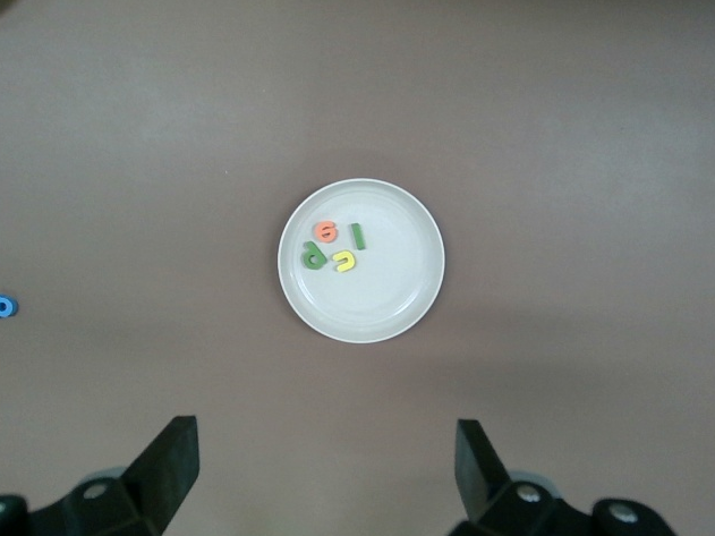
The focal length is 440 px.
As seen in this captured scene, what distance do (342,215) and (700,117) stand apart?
1.470ft

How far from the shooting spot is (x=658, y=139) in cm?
52.6

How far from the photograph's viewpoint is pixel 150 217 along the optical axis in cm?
53.3

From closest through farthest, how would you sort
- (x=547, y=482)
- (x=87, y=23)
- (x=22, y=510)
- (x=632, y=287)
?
(x=22, y=510) < (x=87, y=23) < (x=632, y=287) < (x=547, y=482)

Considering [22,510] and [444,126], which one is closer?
[22,510]

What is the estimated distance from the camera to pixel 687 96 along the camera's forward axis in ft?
1.701

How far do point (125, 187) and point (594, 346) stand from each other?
62.2 cm

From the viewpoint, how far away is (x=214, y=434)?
0.578 metres

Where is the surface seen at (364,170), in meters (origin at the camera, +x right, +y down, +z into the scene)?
(0.008, -0.117, 0.528)

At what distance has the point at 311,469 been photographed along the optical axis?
1.926ft

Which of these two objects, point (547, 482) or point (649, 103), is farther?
point (547, 482)

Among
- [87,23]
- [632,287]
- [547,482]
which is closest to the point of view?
[87,23]

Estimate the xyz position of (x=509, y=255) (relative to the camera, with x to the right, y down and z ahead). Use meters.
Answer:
(0.189, -0.015, 0.546)

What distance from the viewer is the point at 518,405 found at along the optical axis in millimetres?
576

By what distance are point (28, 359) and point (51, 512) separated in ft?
1.898

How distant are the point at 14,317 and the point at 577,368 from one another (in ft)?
2.379

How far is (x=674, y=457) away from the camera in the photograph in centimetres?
58.9

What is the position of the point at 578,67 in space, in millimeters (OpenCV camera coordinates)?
(261, -237, 512)

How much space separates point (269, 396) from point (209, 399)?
0.258 feet

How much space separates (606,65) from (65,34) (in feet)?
2.066

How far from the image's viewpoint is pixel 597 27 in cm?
50.6

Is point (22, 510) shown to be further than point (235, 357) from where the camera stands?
No

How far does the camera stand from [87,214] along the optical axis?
1.743 feet
